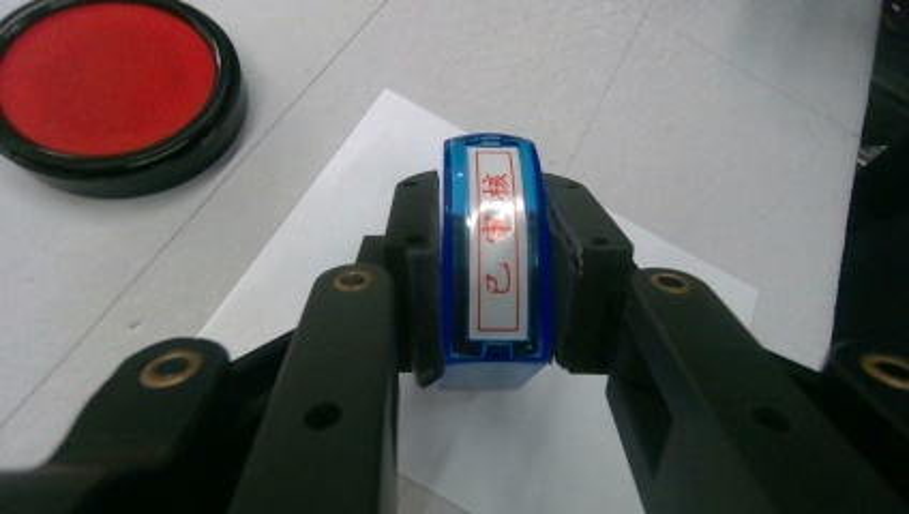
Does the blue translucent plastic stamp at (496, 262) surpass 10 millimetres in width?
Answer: yes
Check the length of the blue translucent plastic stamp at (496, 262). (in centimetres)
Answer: 5.3 centimetres
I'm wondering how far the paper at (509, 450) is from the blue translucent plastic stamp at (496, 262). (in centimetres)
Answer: 7.1 centimetres
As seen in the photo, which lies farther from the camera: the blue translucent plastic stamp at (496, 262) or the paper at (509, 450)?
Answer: the paper
